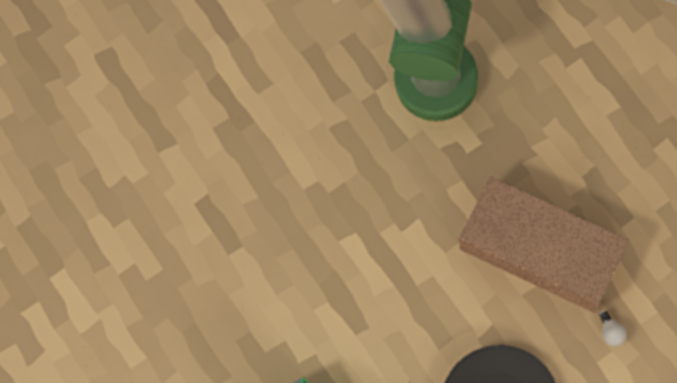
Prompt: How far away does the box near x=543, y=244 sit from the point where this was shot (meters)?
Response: 1.49 m.

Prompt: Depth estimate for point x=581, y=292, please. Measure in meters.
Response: 1.47 m.

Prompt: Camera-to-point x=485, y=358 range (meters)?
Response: 1.51 m.

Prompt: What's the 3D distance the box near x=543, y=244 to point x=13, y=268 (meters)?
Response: 0.71 m.

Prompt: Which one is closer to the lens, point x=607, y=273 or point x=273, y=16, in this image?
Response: Point x=607, y=273.

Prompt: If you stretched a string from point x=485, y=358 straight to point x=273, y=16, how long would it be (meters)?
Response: 0.57 m.

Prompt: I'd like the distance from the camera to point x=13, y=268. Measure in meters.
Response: 1.64 m.

